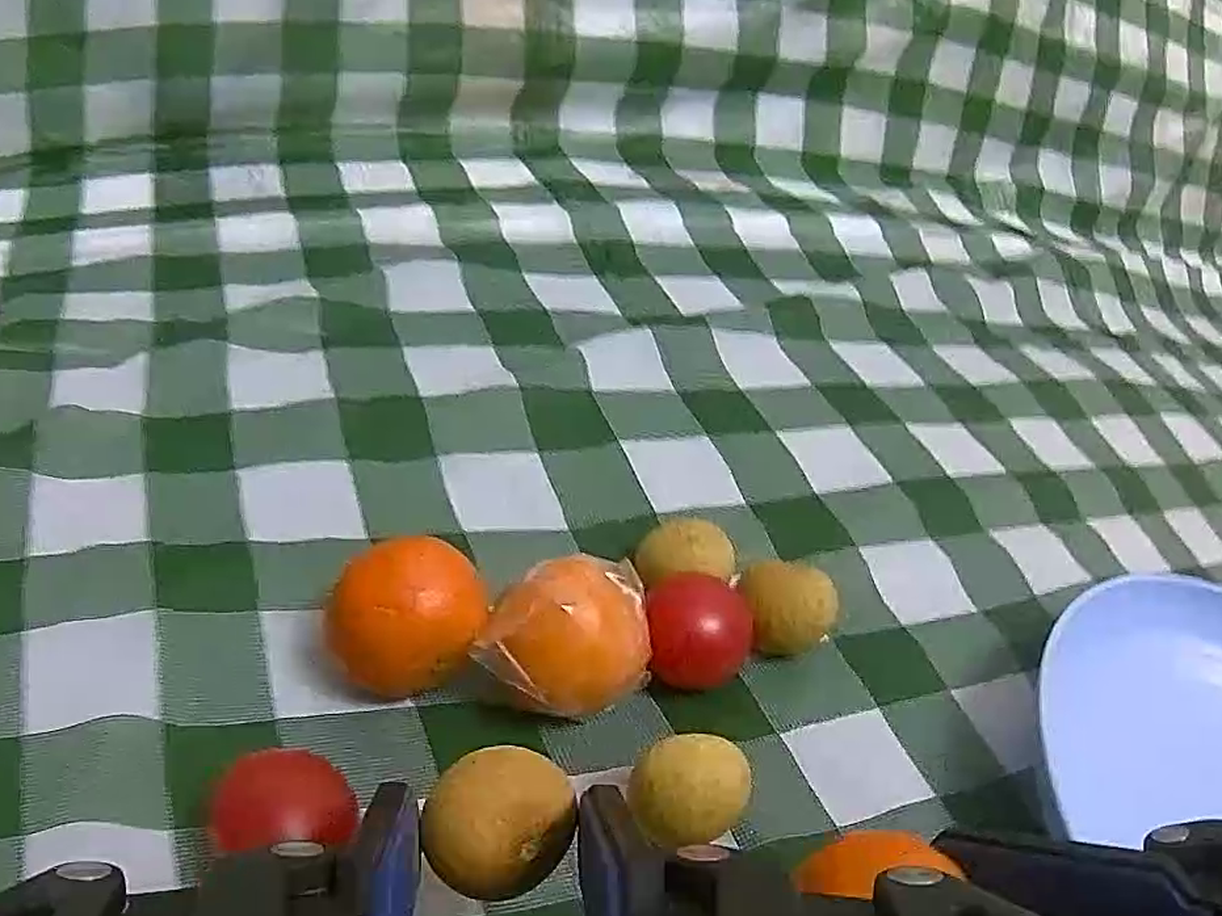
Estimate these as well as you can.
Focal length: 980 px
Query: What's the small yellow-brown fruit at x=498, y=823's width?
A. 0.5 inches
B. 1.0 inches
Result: B.
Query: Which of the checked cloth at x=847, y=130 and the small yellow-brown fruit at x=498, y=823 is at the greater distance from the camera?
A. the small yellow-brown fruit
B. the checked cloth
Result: B.
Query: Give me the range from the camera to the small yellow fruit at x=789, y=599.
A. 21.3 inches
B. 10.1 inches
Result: B.
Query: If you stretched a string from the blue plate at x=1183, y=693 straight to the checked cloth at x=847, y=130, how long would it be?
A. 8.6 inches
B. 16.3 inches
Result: B.
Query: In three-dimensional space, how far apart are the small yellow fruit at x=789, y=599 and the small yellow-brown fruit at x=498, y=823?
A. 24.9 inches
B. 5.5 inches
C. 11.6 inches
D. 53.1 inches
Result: B.
